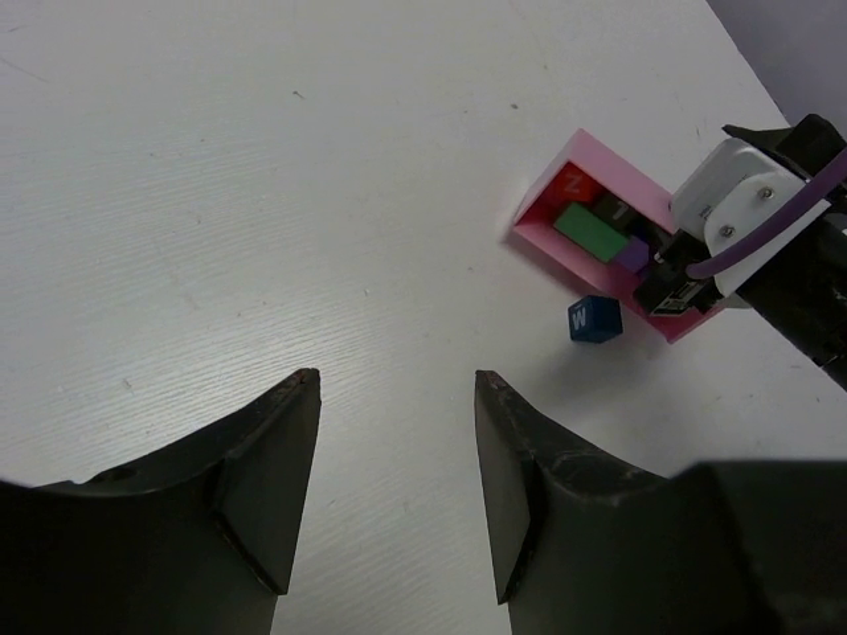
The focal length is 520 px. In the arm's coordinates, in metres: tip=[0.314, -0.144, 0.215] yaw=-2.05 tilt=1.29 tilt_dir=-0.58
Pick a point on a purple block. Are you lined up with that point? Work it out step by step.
Purple block: pixel (633, 258)
Spot straight below the gripper: (297, 464)
Offset right in the picture ≈ 0.262 m
Offset up in the picture ≈ 0.178 m
Picture right, in the arm's axes = (cos(yaw), sin(yaw)) = (cos(-2.05), sin(-2.05)) = (-0.461, -0.887)
Picture up, in the arm's axes = (-sin(yaw), cos(yaw)) = (0.887, -0.461)
Move = offset right × picture right + offset up × picture up = 0.262 × (-0.461, -0.887) + 0.178 × (0.887, -0.461) = (0.037, -0.314) m
Goal = tip + move = (0.314, -0.144) + (0.037, -0.314) = (0.351, -0.458) m
Length of the move = √(0.037² + (-0.314)²) = 0.316 m
Lined up (within 0.02 m)? 0.316 ≥ 0.02, so no
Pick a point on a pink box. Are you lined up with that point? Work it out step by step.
Pink box: pixel (584, 151)
Spot straight below the gripper: (297, 464)
Offset right in the picture ≈ 0.184 m
Offset up in the picture ≈ 0.231 m
Picture right, in the arm's axes = (cos(yaw), sin(yaw)) = (cos(-2.05), sin(-2.05)) = (-0.461, -0.887)
Picture up, in the arm's axes = (-sin(yaw), cos(yaw)) = (0.887, -0.461)
Move = offset right × picture right + offset up × picture up = 0.184 × (-0.461, -0.887) + 0.231 × (0.887, -0.461) = (0.120, -0.270) m
Goal = tip + move = (0.314, -0.144) + (0.120, -0.270) = (0.434, -0.414) m
Length of the move = √(0.120² + (-0.270)²) = 0.295 m
Lined up (within 0.02 m)? 0.295 ≥ 0.02, so no
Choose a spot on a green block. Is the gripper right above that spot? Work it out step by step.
Green block: pixel (577, 224)
Spot straight below the gripper: (297, 464)
Offset right in the picture ≈ 0.207 m
Offset up in the picture ≈ 0.199 m
Picture right, in the arm's axes = (cos(yaw), sin(yaw)) = (cos(-2.05), sin(-2.05)) = (-0.461, -0.887)
Picture up, in the arm's axes = (-sin(yaw), cos(yaw)) = (0.887, -0.461)
Move = offset right × picture right + offset up × picture up = 0.207 × (-0.461, -0.887) + 0.199 × (0.887, -0.461) = (0.081, -0.275) m
Goal = tip + move = (0.314, -0.144) + (0.081, -0.275) = (0.395, -0.419) m
Length of the move = √(0.081² + (-0.275)²) = 0.287 m
Lined up (within 0.02 m)? 0.287 ≥ 0.02, so no
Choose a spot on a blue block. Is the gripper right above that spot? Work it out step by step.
Blue block: pixel (596, 320)
Spot straight below the gripper: (297, 464)
Offset right in the picture ≈ 0.216 m
Offset up in the picture ≈ 0.114 m
Picture right, in the arm's axes = (cos(yaw), sin(yaw)) = (cos(-2.05), sin(-2.05)) = (-0.461, -0.887)
Picture up, in the arm's axes = (-sin(yaw), cos(yaw)) = (0.887, -0.461)
Move = offset right × picture right + offset up × picture up = 0.216 × (-0.461, -0.887) + 0.114 × (0.887, -0.461) = (0.002, -0.244) m
Goal = tip + move = (0.314, -0.144) + (0.002, -0.244) = (0.316, -0.388) m
Length of the move = √(0.002² + (-0.244)²) = 0.244 m
Lined up (within 0.02 m)? 0.244 ≥ 0.02, so no
